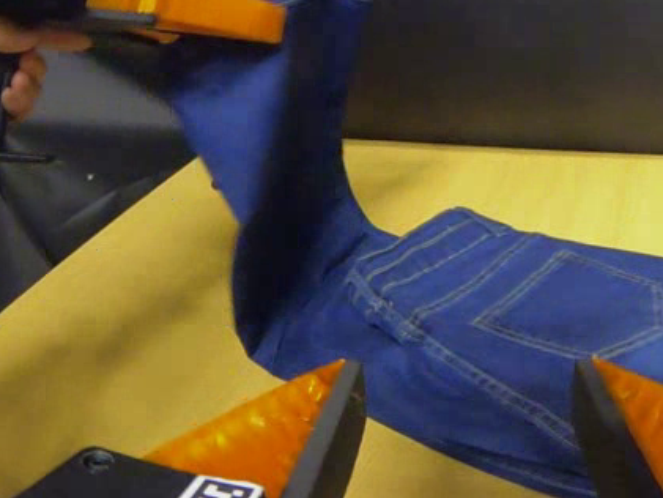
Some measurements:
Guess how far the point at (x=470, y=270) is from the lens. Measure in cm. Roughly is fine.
~45 cm
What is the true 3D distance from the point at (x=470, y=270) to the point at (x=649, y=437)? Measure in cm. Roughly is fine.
~36 cm
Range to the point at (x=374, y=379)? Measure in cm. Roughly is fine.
~40 cm
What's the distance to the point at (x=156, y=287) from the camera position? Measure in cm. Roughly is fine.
~58 cm
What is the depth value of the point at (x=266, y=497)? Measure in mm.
~95 mm
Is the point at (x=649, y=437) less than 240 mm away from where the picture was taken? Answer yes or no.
Yes
